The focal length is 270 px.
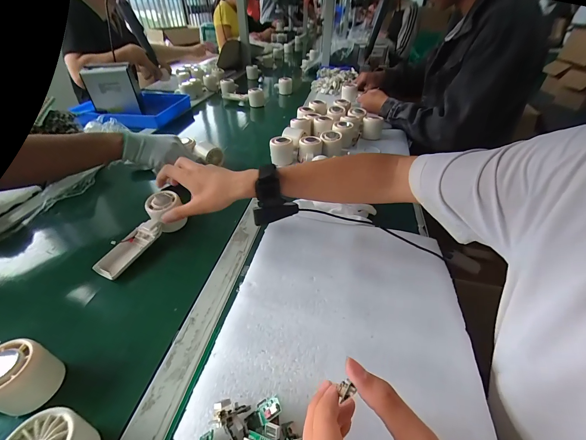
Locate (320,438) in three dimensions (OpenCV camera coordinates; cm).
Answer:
(1.5, 12.3, 15.1)

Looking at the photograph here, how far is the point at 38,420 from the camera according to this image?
0.227m

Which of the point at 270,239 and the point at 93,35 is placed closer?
the point at 270,239

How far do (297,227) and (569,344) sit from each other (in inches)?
13.13

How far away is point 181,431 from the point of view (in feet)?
0.765

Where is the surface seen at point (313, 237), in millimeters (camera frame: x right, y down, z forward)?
(33, 28, 438)

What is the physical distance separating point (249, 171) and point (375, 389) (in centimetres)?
30.5

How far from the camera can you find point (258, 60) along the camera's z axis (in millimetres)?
1942

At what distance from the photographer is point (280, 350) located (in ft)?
0.951

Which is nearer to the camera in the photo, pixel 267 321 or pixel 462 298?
pixel 267 321

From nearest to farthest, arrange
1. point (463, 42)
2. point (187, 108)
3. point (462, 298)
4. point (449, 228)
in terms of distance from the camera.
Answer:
point (449, 228), point (462, 298), point (463, 42), point (187, 108)

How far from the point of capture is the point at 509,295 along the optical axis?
0.279 meters

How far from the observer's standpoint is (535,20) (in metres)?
0.601

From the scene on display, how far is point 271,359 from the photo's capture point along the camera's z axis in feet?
0.927

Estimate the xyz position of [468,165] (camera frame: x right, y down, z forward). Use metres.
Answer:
(0.193, -0.060, 0.296)

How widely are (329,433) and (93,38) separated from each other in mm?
1477

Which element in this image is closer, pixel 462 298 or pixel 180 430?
pixel 180 430

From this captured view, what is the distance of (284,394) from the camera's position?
25.8 cm

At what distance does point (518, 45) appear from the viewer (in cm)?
61.0

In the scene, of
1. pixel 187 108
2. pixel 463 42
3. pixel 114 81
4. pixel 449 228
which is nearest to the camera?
pixel 449 228

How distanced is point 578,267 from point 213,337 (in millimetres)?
358

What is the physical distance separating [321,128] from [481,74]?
1.304ft

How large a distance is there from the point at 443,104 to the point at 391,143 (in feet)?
0.560
